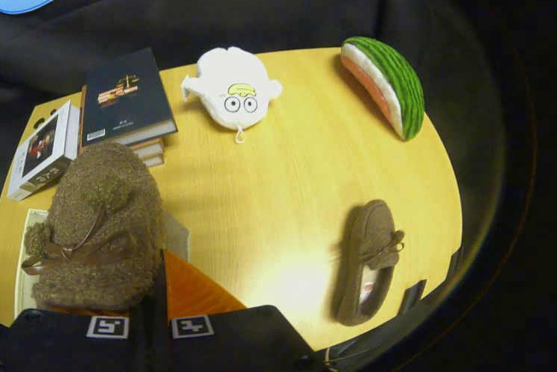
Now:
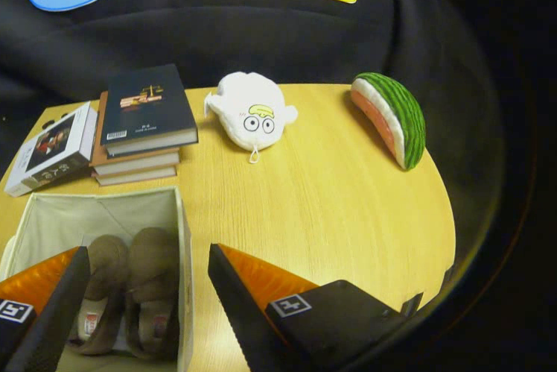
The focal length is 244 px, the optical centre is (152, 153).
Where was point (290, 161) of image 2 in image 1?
[279, 138]
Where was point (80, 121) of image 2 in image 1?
[63, 121]
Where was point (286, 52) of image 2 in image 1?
[268, 20]
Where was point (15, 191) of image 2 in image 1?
[16, 196]
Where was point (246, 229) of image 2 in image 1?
[236, 214]
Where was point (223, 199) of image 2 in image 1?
[212, 184]
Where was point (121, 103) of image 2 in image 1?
[99, 99]
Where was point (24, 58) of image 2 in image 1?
[2, 63]
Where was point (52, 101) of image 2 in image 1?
[40, 99]
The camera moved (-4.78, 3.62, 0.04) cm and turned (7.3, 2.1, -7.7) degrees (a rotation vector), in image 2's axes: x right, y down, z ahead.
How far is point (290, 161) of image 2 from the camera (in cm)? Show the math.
In image 1: (279, 138)
Lens distortion: too large to triangulate
Depth: about 43.0 cm
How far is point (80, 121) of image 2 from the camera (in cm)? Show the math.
In image 1: (63, 121)
Lens distortion: too large to triangulate
Depth: about 48.0 cm
